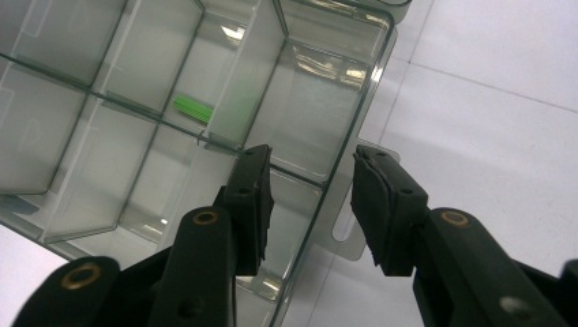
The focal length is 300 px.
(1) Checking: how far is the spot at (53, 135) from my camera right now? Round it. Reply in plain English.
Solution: The camera is 0.16 m from the spot at (53, 135).
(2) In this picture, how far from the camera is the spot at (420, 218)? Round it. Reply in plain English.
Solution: I'd estimate 0.07 m.
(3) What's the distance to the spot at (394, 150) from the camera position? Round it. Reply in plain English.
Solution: 0.14 m.
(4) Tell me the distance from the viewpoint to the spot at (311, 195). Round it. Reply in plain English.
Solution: The camera is 0.14 m from the spot at (311, 195).
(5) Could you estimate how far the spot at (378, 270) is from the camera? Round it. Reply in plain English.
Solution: 0.14 m, roughly.
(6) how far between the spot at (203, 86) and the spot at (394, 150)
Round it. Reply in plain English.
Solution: Close to 0.10 m.
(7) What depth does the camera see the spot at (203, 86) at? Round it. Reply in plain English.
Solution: Somewhere near 0.15 m.
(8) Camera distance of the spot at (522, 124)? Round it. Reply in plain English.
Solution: Roughly 0.13 m from the viewpoint.
